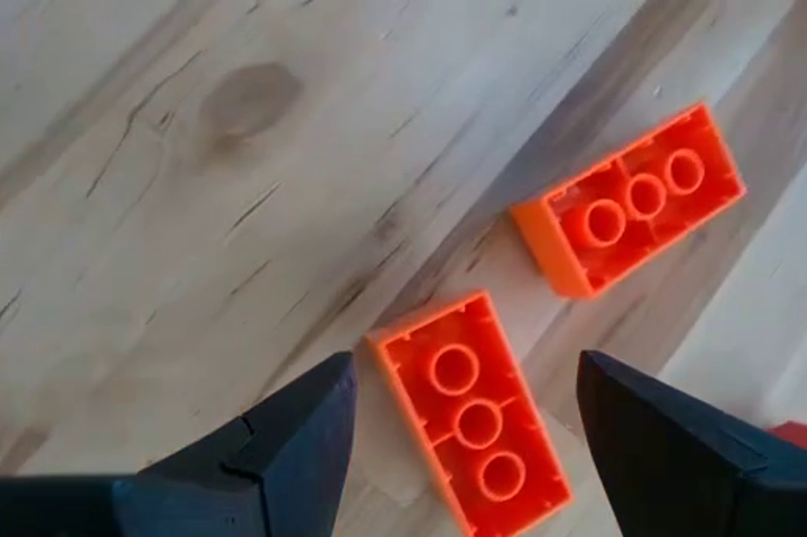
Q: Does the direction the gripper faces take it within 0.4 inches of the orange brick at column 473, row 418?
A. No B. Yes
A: A. No
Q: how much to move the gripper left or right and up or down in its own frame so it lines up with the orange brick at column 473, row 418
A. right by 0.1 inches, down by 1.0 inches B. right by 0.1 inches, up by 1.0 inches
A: A. right by 0.1 inches, down by 1.0 inches
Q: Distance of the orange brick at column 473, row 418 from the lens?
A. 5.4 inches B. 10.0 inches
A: A. 5.4 inches
